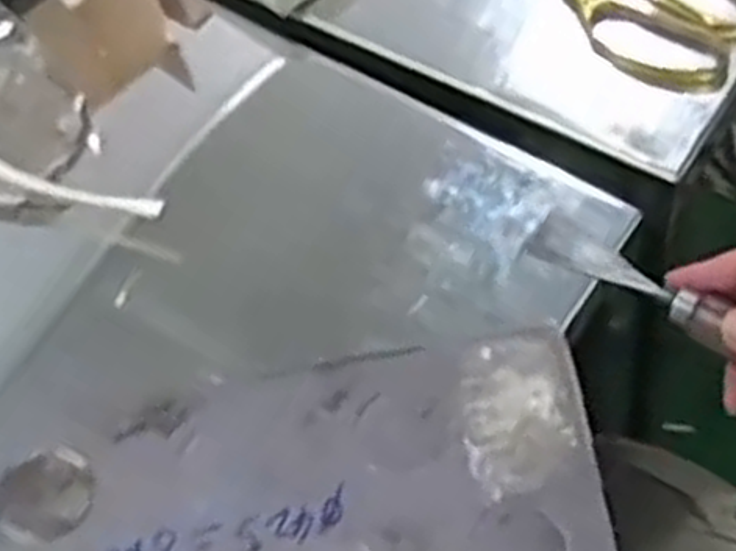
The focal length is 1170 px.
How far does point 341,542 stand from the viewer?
50.3cm

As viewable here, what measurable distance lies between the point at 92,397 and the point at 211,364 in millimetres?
53

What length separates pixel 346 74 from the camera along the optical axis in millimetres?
653

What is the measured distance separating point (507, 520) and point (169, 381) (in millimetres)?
169

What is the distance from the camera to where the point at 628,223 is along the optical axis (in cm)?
58.3

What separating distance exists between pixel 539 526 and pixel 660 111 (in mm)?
240

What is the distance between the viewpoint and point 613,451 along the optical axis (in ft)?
2.34

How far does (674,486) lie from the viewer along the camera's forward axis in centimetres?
67.4

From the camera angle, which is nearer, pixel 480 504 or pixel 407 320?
pixel 480 504

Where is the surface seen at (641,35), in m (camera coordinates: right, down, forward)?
(0.148, -0.130, 0.629)

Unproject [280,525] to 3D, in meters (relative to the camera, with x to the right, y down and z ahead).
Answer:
(-0.036, 0.107, 0.509)

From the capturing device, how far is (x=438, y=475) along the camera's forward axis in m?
0.51

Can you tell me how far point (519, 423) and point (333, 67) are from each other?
0.24 metres

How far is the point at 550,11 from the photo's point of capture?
653 mm

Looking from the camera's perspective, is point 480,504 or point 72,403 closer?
point 480,504

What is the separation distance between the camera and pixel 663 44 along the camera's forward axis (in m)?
0.62

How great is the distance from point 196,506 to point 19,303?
67.2 centimetres

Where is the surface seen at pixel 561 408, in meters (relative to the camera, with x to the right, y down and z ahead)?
(0.087, 0.059, 0.518)

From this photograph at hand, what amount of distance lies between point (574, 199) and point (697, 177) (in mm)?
337

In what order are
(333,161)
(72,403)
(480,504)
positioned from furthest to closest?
1. (333,161)
2. (72,403)
3. (480,504)

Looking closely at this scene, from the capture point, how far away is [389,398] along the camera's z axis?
0.54 m

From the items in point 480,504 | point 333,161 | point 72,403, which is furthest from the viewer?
point 333,161
